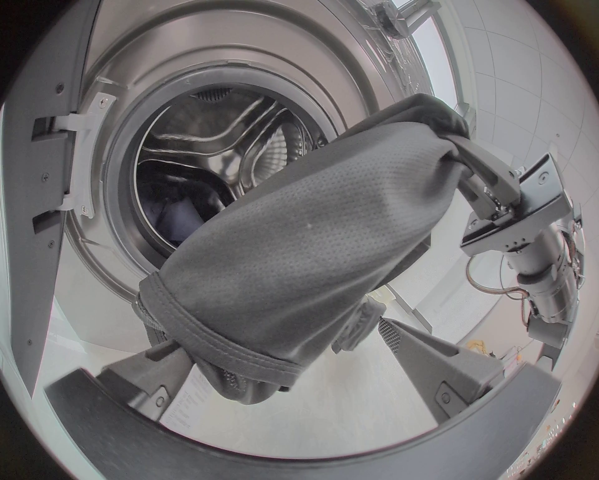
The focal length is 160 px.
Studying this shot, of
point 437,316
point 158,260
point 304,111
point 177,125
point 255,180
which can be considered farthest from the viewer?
point 437,316

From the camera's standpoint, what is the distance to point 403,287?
75.52 inches

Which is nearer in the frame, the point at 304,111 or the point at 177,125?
the point at 304,111

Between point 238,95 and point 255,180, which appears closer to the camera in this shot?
point 238,95

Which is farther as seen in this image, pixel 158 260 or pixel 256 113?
pixel 256 113

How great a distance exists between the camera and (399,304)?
6.238 feet

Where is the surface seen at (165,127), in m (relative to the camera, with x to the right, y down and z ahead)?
(-0.321, -0.268, 0.272)

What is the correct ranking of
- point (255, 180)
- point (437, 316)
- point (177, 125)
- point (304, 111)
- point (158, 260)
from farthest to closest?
point (437, 316) > point (255, 180) > point (177, 125) > point (158, 260) > point (304, 111)

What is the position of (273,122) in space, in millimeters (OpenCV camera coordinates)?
(-68, -316, 379)

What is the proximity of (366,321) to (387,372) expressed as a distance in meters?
0.627

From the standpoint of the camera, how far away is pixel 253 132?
362 millimetres

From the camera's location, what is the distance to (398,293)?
1.939 metres

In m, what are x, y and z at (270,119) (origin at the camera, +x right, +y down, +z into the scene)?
(-0.075, -0.319, 0.369)

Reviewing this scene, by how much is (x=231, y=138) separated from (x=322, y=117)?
0.961ft

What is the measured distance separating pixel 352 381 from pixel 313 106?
928 mm

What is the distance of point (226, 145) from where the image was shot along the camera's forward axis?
1.146ft

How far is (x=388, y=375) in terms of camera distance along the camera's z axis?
70.6 centimetres

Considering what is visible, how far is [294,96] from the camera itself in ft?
0.435

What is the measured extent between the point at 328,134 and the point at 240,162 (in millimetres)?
298

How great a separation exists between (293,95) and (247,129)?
285mm

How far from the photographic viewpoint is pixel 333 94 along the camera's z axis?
0.148 meters

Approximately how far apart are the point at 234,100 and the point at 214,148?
130mm

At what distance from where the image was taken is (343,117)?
0.562 feet
